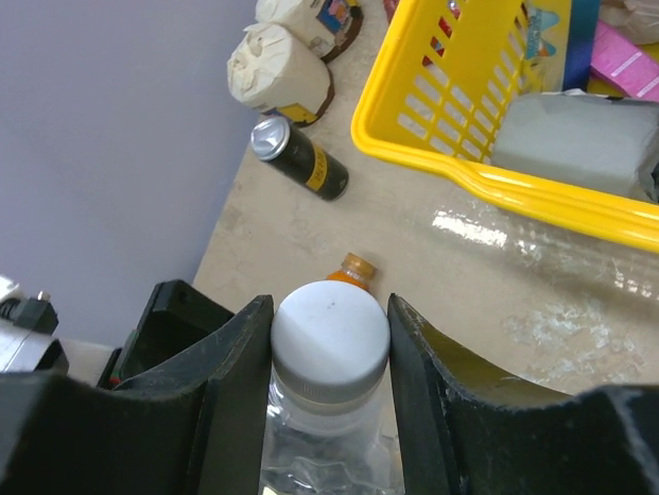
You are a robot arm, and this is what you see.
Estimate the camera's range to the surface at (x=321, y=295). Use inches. roughly 5.5in
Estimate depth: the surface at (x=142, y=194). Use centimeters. roughly 65.5cm
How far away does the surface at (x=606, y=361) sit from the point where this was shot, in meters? roughly 0.379m
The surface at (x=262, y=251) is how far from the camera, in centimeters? roughly 66.5cm
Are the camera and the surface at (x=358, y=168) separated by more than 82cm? no
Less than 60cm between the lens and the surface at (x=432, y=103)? yes
